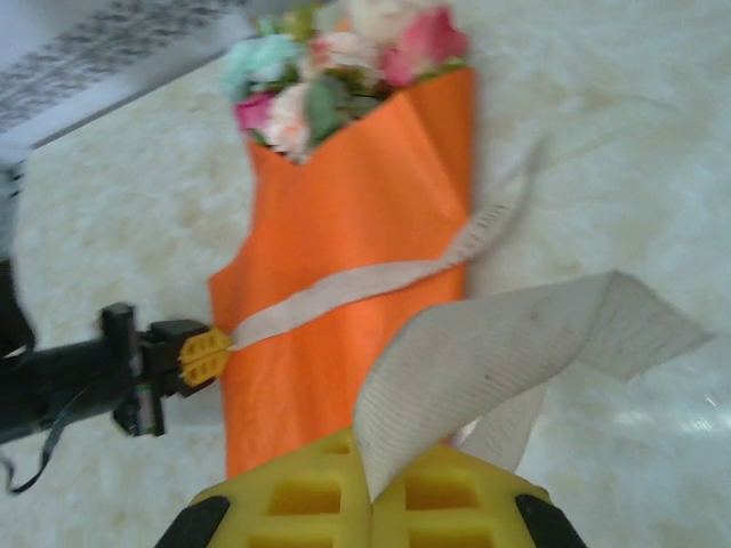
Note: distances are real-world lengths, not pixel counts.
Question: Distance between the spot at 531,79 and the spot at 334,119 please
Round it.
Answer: Roughly 16 centimetres

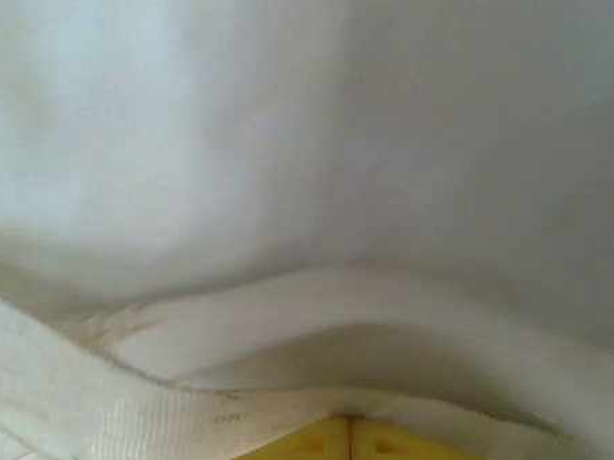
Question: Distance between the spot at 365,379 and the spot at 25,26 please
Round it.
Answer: Roughly 7 centimetres

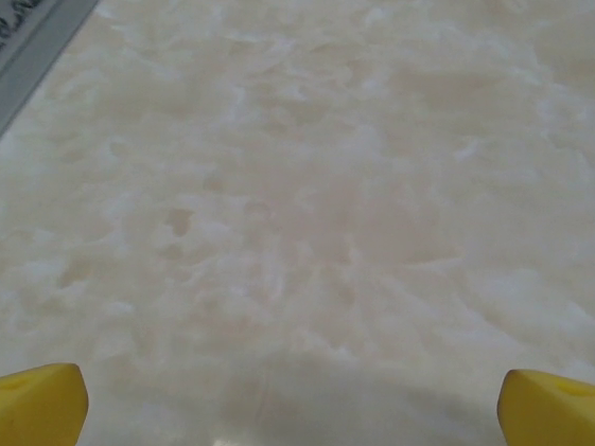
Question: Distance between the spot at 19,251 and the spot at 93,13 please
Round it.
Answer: Roughly 17 centimetres

